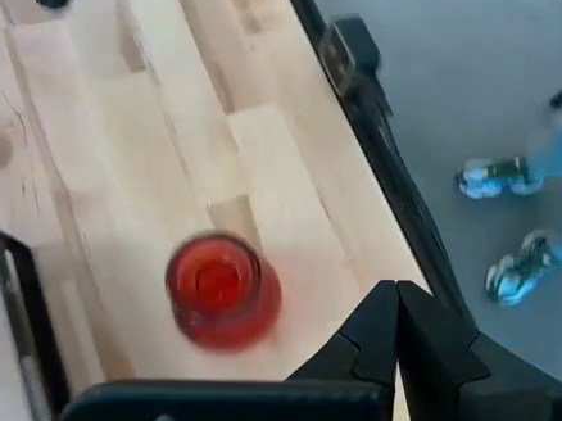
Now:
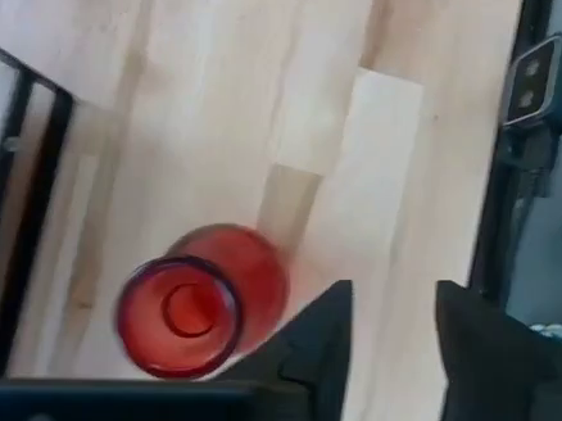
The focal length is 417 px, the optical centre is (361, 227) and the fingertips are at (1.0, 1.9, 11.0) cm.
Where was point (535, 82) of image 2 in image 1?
[339, 56]
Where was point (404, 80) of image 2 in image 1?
[259, 106]
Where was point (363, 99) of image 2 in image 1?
[242, 133]
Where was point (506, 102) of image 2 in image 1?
[332, 82]
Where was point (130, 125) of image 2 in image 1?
[84, 242]
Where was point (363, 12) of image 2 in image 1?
[205, 81]
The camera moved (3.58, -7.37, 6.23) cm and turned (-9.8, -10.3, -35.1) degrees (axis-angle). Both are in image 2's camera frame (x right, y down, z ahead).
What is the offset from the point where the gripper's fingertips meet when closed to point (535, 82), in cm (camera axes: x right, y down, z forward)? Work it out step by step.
Match in image 1: (339, 56)
Lens distortion: small
Without the rotation = (339, 56) rotated by (9.8, 10.3, 35.1) degrees = (550, 8)
Disparity in y = 8 − 82 = -74 px
Pixels from centre = 8 − 227 = -219 px
Depth = (focal length × move down − pixels from centre × move ahead) / disparity = (417 × (-7.37) − (-219) × 6.23) / (-74) = (-3073.29 − (-1364.37)) / (-74) = -1708.92 / (-74) = 23.1 cm
Right of the camera = (x − centre x) × depth / focal length = (535 − 361) × 23.1 / 417 = 9.6 cm
Down from the camera = (y − centre y) × depth / focal length = (82 − 227) × 23.1 / 417 = -8.0 cm
From the fingertips = (right, down, depth) − fingertips = (9.6, -8.0, 23.1) − (1.0, 1.9, 11.0) = (8.6, -9.9, 12.1) cm
Between the fingers? no
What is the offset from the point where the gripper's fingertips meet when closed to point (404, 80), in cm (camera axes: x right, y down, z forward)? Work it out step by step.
Match in image 1: (259, 106)
Lens distortion: small
Without the rotation = (259, 106) rotated by (9.8, 10.3, 35.1) degrees = (442, 12)
Disparity in y = 12 − 80 = -68 px
Pixels from centre = 12 − 227 = -215 px
Depth = (focal length × move down − pixels from centre × move ahead) / disparity = (417 × (-7.37) − (-215) × 6.23) / (-68) = (-3073.29 − (-1339.45)) / (-68) = -1733.84 / (-68) = 25.5 cm
Right of the camera = (x − centre x) × depth / focal length = (404 − 361) × 25.5 / 417 = 2.6 cm
Down from the camera = (y − centre y) × depth / focal length = (80 − 227) × 25.5 / 417 = -9.0 cm
From the fingertips = (right, down, depth) − fingertips = (2.6, -9.0, 25.5) − (1.0, 1.9, 11.0) = (1.6, -10.9, 14.5) cm
Between the fingers? no
